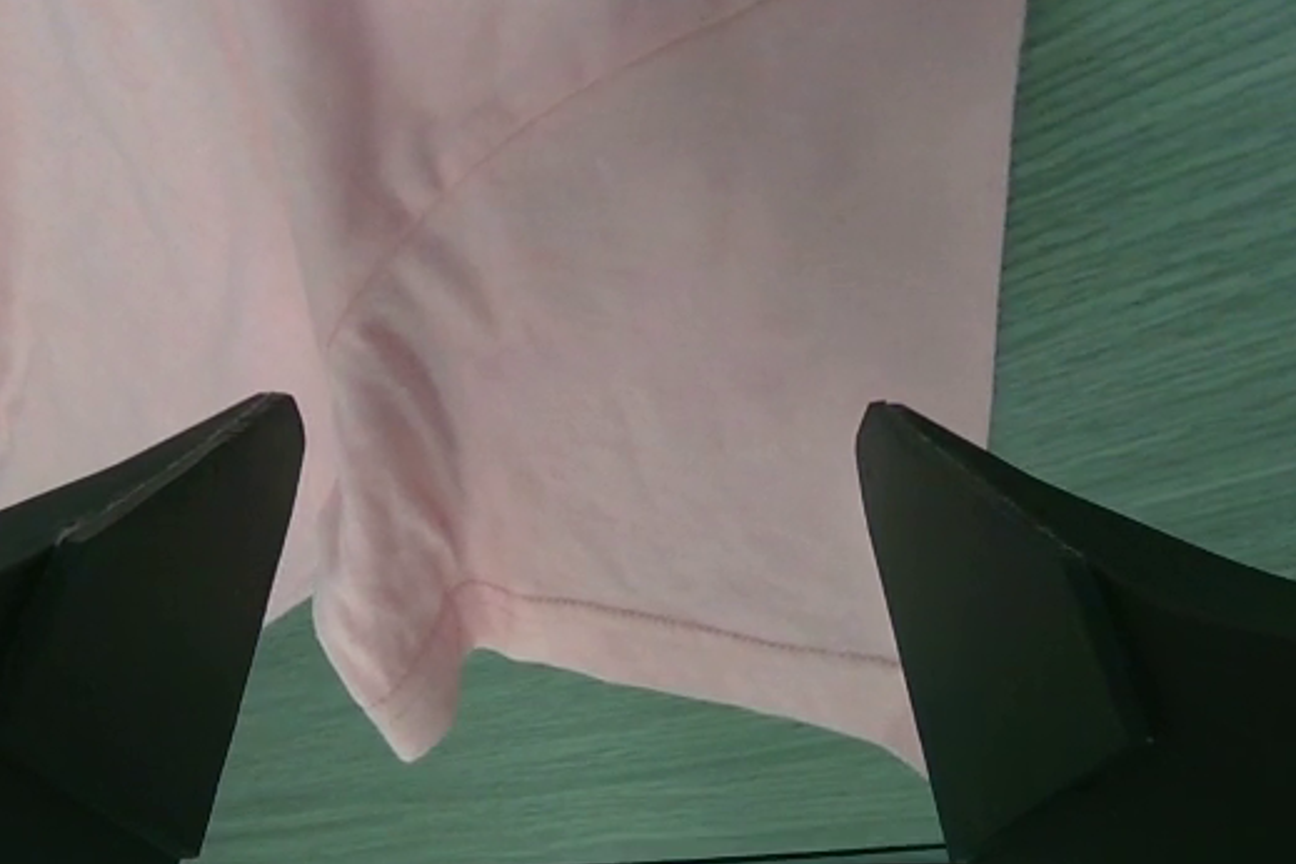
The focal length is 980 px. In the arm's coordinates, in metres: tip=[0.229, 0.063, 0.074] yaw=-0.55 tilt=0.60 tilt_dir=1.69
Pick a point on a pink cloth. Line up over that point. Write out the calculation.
Pink cloth: pixel (513, 83)
Going straight down, the gripper lands at: (697, 278)
Gap right in the picture ~ -0.041 m
Gap up in the picture ~ 0.037 m
Picture right, in the arm's axes = (cos(yaw), sin(yaw)) = (cos(-0.55), sin(-0.55)) = (0.853, -0.523)
Picture up, in the arm's axes = (-sin(yaw), cos(yaw)) = (0.523, 0.853)
Move = gap right * picture right + gap up * picture up = -0.041 * (0.853, -0.523) + 0.037 * (0.523, 0.853) = (-0.016, 0.053) m
Goal = tip + move = (0.229, 0.063) + (-0.016, 0.053) = (0.213, 0.116) m
Distance to move = sqrt((-0.016)**2 + 0.053**2) = 0.055 m
Lined up before moving (within 0.02 m)? 0.055 >= 0.02, so no
